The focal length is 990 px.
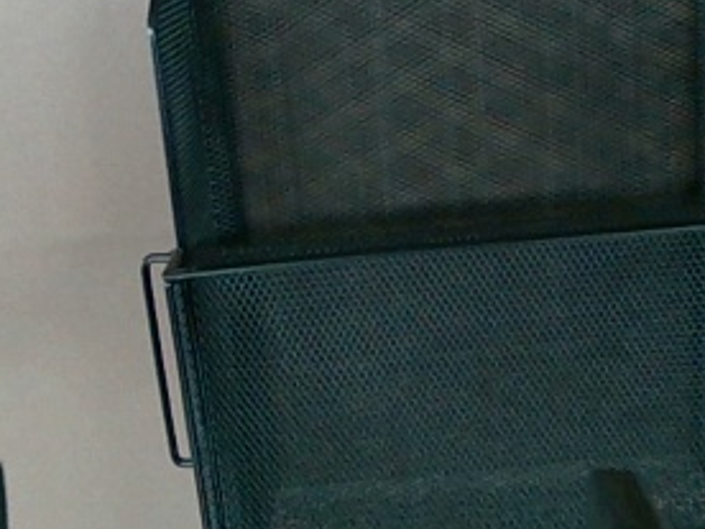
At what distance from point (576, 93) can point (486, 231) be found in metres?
0.159

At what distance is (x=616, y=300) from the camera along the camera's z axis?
51.7cm

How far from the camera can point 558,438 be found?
54.6 centimetres

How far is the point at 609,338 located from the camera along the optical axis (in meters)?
0.525

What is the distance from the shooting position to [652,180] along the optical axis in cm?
50.2

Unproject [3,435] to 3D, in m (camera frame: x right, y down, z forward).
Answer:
(-0.189, 0.091, 0.555)

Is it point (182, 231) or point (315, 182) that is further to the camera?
point (315, 182)

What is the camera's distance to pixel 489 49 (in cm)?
47.9

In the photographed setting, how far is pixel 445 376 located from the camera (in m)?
0.534

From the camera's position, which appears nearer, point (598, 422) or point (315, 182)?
point (315, 182)

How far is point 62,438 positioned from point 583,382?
0.282 meters

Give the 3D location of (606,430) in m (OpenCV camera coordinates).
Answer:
(0.137, 0.088, 0.544)

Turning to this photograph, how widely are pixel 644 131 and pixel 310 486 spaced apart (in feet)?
0.855

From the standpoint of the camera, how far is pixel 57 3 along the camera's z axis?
18.64 inches

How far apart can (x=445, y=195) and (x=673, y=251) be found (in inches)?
4.74

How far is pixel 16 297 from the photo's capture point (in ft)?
1.729

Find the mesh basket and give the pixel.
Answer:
(478, 287)

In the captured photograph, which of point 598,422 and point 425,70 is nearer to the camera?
point 425,70
